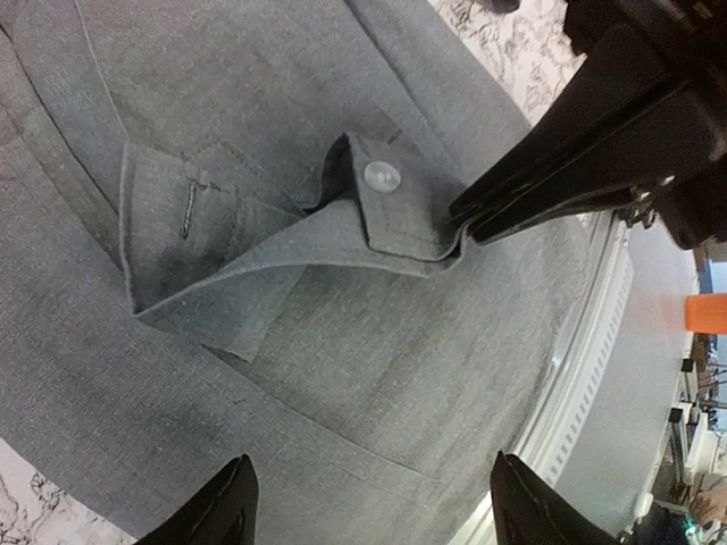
The pinched grey cloth at x=289, y=309 is the goal: which vertical direction on screen gets the button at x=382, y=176 there?

Down

Looking at the picture, is the pinched grey cloth at x=289, y=309 to the right or to the left of the fingertips?

Left

Would going 40 millimetres forward leave the gripper's fingertips short of the pinched grey cloth at x=289, y=309? Yes or no?

Yes

